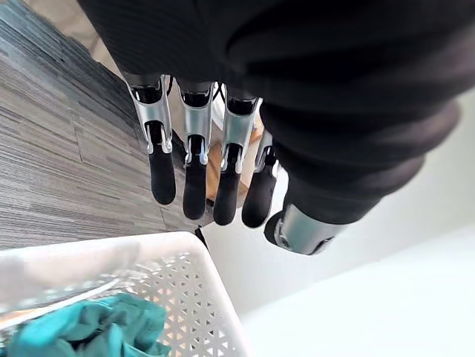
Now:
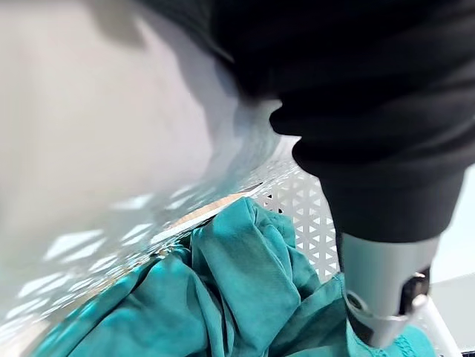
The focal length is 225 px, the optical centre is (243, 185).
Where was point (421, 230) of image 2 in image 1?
on the gripper
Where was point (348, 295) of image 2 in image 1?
on the gripper
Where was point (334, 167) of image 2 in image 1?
on the gripper
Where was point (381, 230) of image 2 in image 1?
on the gripper
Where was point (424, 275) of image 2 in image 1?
on the gripper
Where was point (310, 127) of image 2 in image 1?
on the gripper
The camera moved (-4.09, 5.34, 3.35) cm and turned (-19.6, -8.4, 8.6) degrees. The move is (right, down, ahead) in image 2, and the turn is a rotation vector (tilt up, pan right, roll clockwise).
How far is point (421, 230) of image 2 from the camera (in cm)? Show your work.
Same point in image 1: it moves with the camera, so can't triangulate
Estimated depth: about 6.2 cm
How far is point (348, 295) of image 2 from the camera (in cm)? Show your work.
Same point in image 1: it moves with the camera, so can't triangulate
Estimated depth: about 8.9 cm
